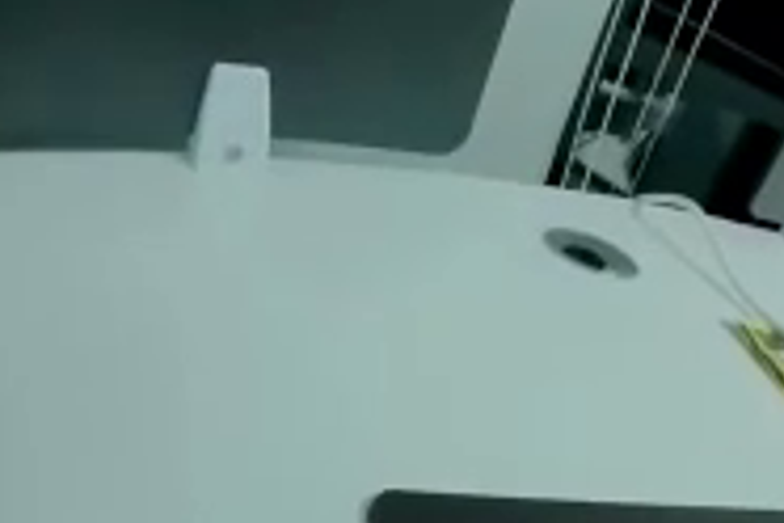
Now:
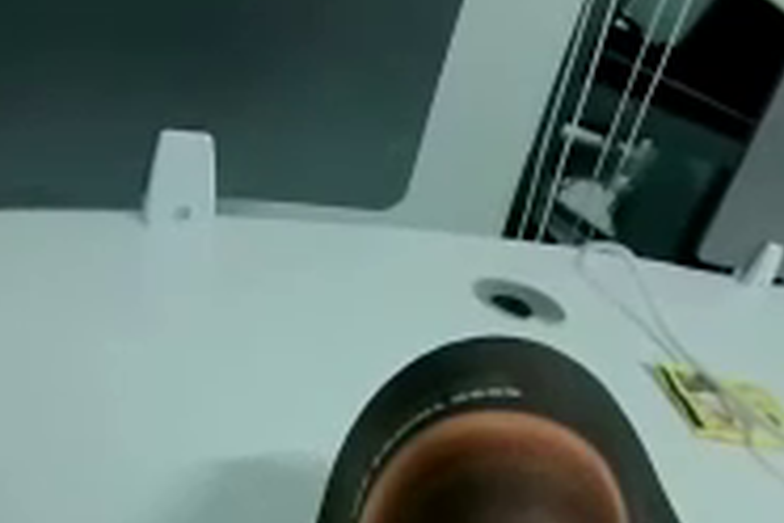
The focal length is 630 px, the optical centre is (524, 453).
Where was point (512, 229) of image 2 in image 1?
[555, 180]
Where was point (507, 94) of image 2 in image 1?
[560, 40]
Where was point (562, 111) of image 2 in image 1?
[607, 61]
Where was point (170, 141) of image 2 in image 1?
[222, 76]
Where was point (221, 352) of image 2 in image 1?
[294, 303]
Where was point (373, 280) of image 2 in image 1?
[438, 227]
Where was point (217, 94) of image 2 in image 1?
[266, 33]
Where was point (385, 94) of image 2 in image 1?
[448, 32]
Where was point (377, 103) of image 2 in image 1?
[439, 41]
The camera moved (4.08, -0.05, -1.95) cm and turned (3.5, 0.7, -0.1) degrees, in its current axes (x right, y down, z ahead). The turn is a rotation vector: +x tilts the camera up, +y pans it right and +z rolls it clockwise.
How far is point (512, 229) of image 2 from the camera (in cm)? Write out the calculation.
Same point in image 1: (555, 180)
Lens distortion: too large to triangulate
Estimated depth ~ 76.0 cm
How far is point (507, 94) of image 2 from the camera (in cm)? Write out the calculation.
Same point in image 1: (560, 40)
Lens distortion: too large to triangulate
Estimated depth ~ 63.2 cm
